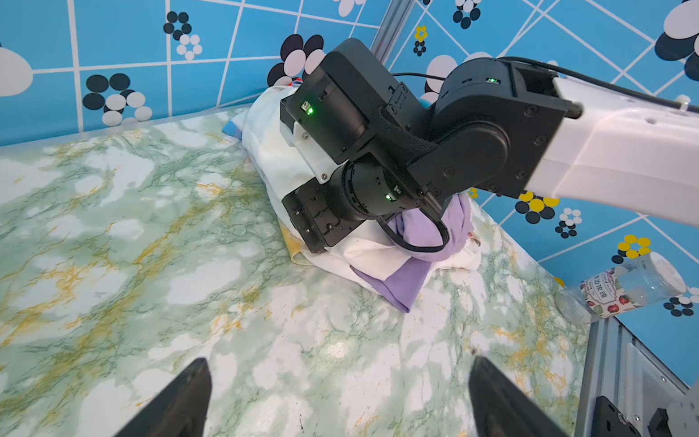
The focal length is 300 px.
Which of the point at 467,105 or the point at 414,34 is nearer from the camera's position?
the point at 467,105

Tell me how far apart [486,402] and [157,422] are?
84mm

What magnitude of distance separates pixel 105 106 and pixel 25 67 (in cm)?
9.0

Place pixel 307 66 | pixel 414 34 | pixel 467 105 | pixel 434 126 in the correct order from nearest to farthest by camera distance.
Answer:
pixel 467 105 → pixel 434 126 → pixel 307 66 → pixel 414 34

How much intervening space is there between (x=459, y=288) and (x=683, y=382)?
50.3 cm

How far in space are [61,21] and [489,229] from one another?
736 mm

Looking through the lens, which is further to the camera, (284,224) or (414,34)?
(414,34)

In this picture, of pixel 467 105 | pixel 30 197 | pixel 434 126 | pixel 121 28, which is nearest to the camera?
pixel 467 105

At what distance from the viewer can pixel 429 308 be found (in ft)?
1.532

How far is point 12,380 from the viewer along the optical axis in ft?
0.798

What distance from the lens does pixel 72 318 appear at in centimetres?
27.9

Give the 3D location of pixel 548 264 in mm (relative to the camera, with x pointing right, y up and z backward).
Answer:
(442, -94, -697)

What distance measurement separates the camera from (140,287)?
0.316 meters

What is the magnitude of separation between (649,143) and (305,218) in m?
0.254

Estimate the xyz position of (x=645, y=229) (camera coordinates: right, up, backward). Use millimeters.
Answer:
(541, -19, -574)

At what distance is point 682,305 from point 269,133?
2.583 feet

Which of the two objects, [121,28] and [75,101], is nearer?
[121,28]

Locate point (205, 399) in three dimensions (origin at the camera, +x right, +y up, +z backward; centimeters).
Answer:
(-4.6, -5.3, -9.7)

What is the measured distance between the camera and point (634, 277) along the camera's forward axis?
50.0cm

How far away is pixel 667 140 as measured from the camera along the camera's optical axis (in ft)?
0.522

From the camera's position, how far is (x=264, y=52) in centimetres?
52.4

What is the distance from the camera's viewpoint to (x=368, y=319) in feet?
1.352

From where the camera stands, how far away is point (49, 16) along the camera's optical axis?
0.299 metres
